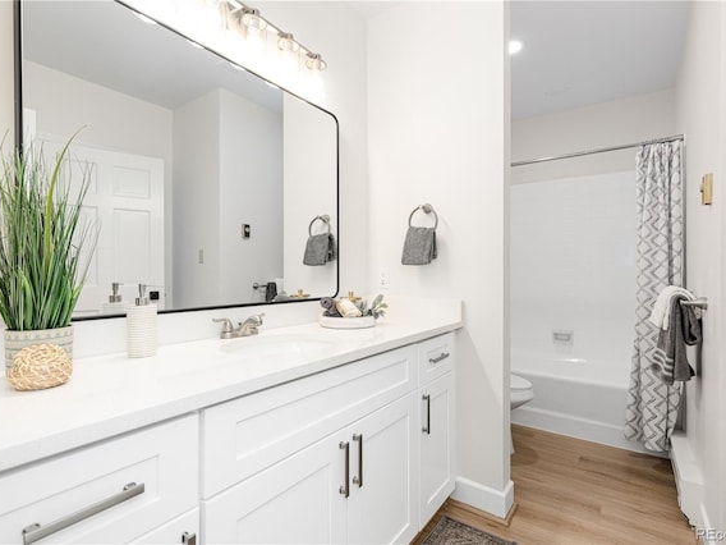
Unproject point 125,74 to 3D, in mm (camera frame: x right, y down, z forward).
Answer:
(-757, -632, 1257)

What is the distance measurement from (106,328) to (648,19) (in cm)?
306

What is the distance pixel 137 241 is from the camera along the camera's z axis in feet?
4.19

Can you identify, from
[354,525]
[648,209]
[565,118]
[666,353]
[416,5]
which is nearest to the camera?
[354,525]

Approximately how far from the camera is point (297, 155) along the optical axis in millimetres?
1856

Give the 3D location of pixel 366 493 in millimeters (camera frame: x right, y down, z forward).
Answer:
(11, 715, 1260)

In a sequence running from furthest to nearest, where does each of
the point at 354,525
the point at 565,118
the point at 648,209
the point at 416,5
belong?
the point at 565,118 → the point at 648,209 → the point at 416,5 → the point at 354,525

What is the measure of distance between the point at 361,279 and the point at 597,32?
205 centimetres

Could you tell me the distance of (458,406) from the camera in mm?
1883

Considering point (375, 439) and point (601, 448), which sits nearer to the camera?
point (375, 439)

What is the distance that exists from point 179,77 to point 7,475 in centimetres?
130

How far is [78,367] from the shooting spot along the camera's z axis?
3.35 ft

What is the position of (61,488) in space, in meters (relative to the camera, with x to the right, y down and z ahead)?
(-0.47, 0.34, 0.62)

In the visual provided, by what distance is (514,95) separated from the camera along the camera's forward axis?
315 cm

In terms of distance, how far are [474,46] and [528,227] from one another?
2151 mm

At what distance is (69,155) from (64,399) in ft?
2.40

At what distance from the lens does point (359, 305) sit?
1852mm

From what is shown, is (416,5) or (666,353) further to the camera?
(416,5)

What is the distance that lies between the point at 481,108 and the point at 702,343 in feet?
4.82

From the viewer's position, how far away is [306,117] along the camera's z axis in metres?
1.88

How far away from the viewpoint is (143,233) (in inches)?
50.9

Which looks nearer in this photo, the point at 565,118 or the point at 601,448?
the point at 601,448

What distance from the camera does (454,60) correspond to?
191 cm
